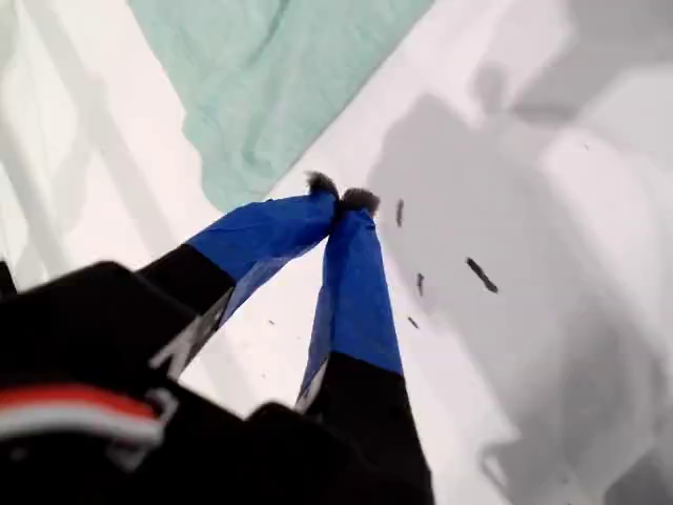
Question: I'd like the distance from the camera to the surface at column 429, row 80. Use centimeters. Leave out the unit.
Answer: 21.6

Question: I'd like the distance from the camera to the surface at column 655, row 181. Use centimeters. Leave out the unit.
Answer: 16.8

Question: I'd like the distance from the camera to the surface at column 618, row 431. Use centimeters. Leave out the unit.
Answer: 19.1

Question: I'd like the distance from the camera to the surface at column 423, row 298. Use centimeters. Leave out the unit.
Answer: 23.5

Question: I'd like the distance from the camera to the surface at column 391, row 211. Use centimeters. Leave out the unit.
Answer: 23.8

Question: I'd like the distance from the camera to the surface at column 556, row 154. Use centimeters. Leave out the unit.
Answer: 18.7

